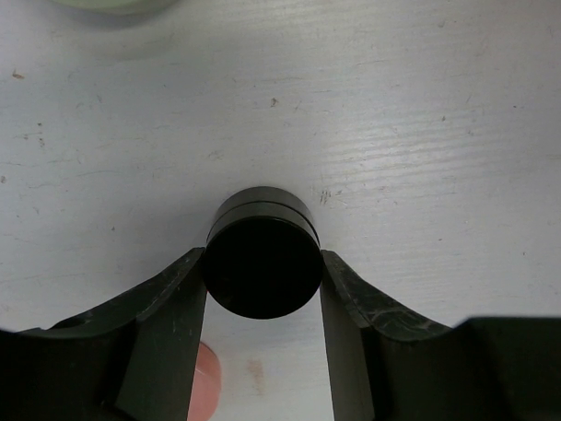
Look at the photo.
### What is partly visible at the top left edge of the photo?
A pale green rounded object

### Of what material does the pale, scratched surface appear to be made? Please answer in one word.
Wood

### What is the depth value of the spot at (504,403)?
32 mm

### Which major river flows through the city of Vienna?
The Danube

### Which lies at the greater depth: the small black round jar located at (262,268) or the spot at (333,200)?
the spot at (333,200)

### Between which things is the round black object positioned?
Two black gripper fingers

